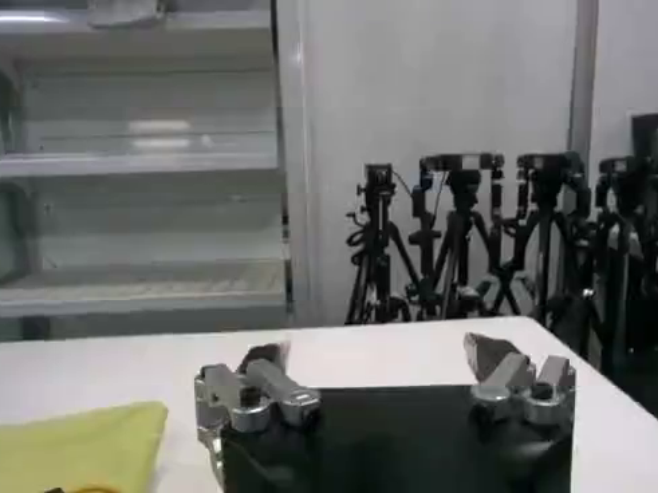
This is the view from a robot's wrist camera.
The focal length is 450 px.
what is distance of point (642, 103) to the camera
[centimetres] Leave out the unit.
167.4
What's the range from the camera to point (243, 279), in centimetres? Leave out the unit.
136.0
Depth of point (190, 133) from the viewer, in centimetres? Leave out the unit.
157.2
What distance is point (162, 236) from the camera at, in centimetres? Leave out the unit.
158.7
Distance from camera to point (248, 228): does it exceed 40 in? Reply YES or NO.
YES.
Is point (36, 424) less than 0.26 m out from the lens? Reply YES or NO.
NO.
